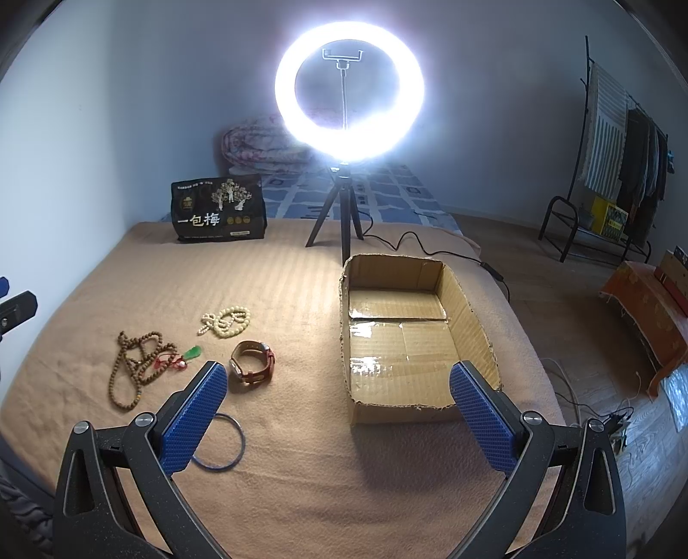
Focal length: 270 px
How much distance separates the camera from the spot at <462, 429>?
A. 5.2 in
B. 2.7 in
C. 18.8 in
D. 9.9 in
D
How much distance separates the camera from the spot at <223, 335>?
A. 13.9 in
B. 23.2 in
A
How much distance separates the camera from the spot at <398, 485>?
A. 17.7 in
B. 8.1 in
B
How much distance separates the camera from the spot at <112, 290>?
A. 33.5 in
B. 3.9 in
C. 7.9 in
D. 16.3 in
D
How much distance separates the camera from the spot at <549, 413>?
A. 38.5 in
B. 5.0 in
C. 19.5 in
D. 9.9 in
D
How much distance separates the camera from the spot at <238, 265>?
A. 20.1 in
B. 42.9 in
A
